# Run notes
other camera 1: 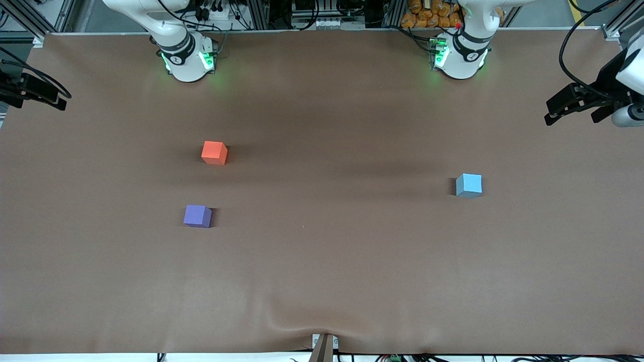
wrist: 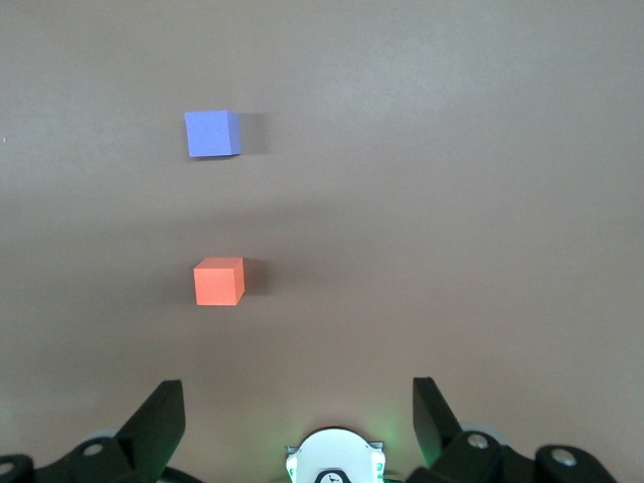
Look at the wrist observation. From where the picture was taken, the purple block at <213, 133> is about fifty-three centimetres away.
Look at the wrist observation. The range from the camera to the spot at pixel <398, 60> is fifty-six centimetres.
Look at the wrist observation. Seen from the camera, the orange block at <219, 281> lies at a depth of fifty-nine centimetres.
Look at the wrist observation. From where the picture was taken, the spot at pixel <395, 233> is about sixty-three centimetres away.
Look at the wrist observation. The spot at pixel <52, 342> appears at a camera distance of seventy centimetres.
